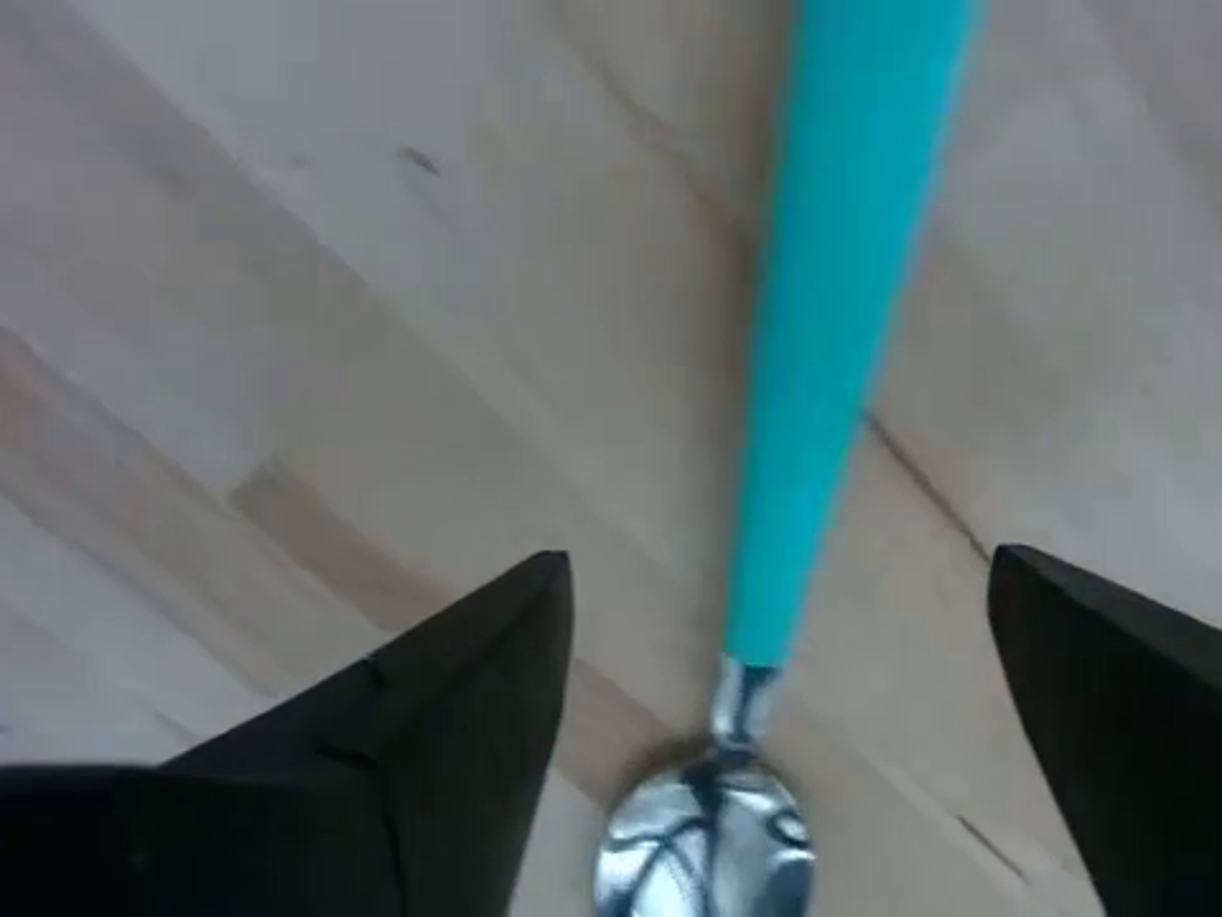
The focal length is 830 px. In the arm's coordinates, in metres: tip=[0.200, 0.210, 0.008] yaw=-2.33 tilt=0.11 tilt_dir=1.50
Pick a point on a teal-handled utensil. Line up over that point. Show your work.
Teal-handled utensil: at (706, 844)
Spot straight below the gripper: (802, 570)
Gap right in the picture: about -0.013 m
Gap up in the picture: about -0.053 m
Picture right, in the arm's axes = (cos(yaw), sin(yaw)) = (cos(-2.33), sin(-2.33)) = (-0.688, -0.725)
Picture up, in the arm's axes = (-sin(yaw), cos(yaw)) = (0.725, -0.688)
Move = gap right * picture right + gap up * picture up = -0.013 * (-0.688, -0.725) + (-0.053) * (0.725, -0.688) = (-0.029, 0.046) m
New position = tip + move = (0.200, 0.210) + (-0.029, 0.046) = (0.171, 0.256) m
Distance to move = sqrt((-0.029)^2 + 0.046^2) = 0.054 m
Lined up already (within 0.02 m)? 0.054 >= 0.02, so no
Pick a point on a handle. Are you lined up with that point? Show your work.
Handle: at (874, 47)
Spot straight below the gripper: (802, 570)
Gap right in the picture: about 0.005 m
Gap up in the picture: about 0.065 m
Picture right, in the arm's axes = (cos(yaw), sin(yaw)) = (cos(-2.33), sin(-2.33)) = (-0.688, -0.725)
Picture up, in the arm's axes = (-sin(yaw), cos(yaw)) = (0.725, -0.688)
Move = gap right * picture right + gap up * picture up = 0.005 * (-0.688, -0.725) + 0.065 * (0.725, -0.688) = (0.044, -0.048) m
New position = tip + move = (0.200, 0.210) + (0.044, -0.048) = (0.244, 0.162) m
Distance to move = sqrt(0.044^2 + (-0.048)^2) = 0.065 m
Lined up (within 0.02 m)? 0.065 >= 0.02, so no
